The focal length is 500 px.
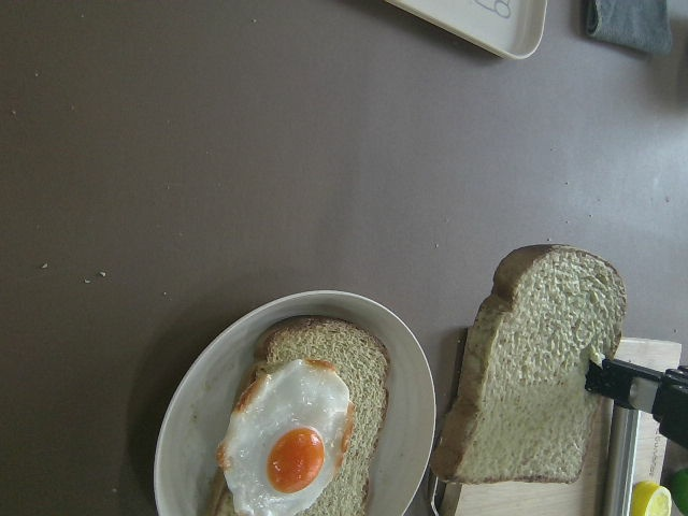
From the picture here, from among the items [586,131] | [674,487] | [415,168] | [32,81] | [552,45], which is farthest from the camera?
[674,487]

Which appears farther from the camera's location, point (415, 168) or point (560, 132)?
point (560, 132)

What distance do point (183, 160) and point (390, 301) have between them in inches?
7.03

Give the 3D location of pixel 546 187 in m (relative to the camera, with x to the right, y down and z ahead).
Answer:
(0.185, -0.067, 0.458)

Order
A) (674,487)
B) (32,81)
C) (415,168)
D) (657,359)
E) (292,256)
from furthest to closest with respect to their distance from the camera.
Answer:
(674,487)
(657,359)
(415,168)
(292,256)
(32,81)

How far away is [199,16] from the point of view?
0.959ft

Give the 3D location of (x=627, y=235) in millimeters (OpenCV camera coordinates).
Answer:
(299, -26, 529)

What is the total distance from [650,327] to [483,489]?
300mm

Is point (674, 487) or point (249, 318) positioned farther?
point (674, 487)

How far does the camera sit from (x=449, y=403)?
415 mm

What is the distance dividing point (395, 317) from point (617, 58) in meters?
0.372

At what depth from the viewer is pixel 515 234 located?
0.442 metres

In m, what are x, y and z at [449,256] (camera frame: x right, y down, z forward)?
(0.085, -0.004, 0.405)

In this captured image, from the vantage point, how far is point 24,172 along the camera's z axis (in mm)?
254

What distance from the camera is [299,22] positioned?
324mm

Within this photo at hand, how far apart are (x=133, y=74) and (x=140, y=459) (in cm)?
22.0

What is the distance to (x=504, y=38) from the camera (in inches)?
16.30

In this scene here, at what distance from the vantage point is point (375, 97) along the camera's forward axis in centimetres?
35.8

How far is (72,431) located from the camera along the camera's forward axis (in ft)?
0.897

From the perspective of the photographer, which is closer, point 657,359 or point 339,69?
point 339,69

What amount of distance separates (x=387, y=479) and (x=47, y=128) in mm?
318

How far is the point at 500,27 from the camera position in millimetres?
411

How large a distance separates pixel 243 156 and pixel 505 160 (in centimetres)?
23.4
